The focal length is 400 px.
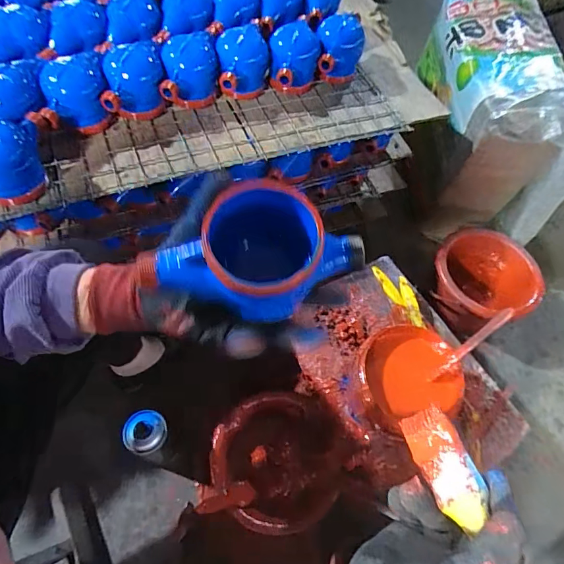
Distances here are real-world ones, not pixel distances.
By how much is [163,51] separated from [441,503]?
0.654m

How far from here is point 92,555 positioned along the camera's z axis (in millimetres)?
634

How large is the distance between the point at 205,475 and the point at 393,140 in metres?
0.733

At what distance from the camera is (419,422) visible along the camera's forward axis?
309 millimetres

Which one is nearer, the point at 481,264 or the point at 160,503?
the point at 160,503

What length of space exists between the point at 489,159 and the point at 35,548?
1.042m

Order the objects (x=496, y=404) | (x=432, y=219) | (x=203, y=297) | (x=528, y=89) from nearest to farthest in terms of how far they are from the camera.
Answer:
(x=203, y=297), (x=496, y=404), (x=528, y=89), (x=432, y=219)

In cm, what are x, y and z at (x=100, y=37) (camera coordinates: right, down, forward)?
(-26.8, -36.2, 59.8)

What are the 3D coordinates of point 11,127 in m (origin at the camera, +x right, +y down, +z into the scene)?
(-0.327, -0.187, 0.489)

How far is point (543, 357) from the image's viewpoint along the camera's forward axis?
92.0cm

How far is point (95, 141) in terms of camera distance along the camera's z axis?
583 mm

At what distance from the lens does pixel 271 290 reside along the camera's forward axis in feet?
0.813

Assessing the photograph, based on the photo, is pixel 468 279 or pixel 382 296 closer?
pixel 382 296

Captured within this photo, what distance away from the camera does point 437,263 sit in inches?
33.93

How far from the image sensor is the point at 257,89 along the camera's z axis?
0.684 m

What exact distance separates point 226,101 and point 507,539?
0.657m

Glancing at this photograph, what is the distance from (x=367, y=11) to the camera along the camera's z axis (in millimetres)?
915

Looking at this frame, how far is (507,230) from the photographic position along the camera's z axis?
3.083ft

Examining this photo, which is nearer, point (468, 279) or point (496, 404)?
point (496, 404)

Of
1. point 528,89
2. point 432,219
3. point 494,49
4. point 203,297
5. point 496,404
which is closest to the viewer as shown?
point 203,297

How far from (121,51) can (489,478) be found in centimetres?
66.2

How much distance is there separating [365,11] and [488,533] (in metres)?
1.023

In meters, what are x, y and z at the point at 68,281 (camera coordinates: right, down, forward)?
(-0.185, 0.000, 0.351)
